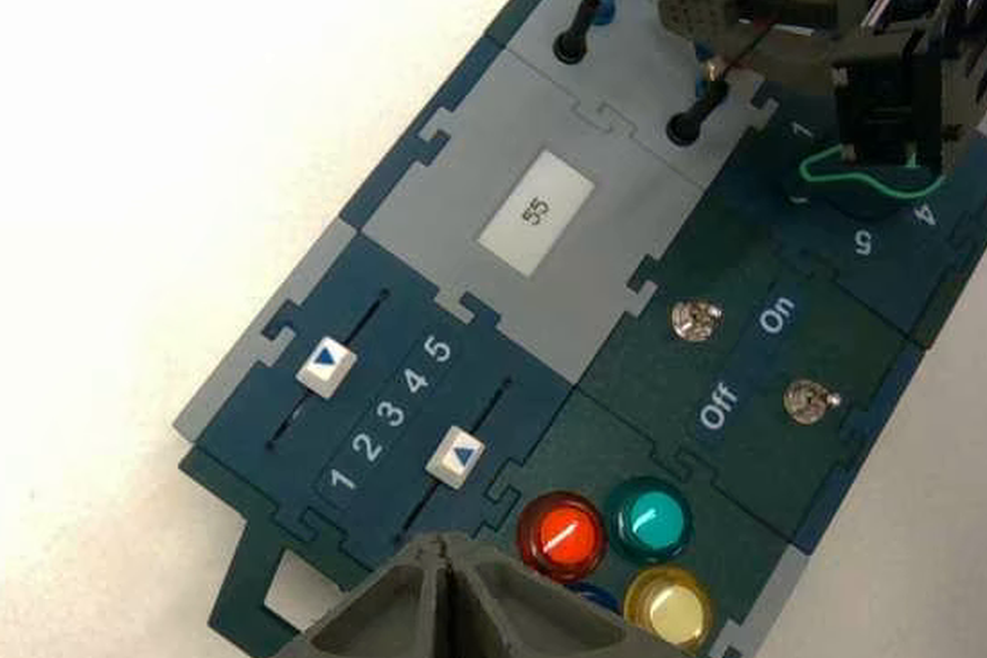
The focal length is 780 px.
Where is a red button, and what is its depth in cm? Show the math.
Position in the image: (560, 533)
Edges: (518, 536), (604, 536)
Apparent span = 604 - 518 = 86 px
Physical span ≈ 3.1 cm
Distance = focal length · physical span / apparent span = 780 · 3.1 / 86 = 28.1 cm
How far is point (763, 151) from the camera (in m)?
0.317
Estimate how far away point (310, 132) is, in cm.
39.1
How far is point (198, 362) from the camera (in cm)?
36.7
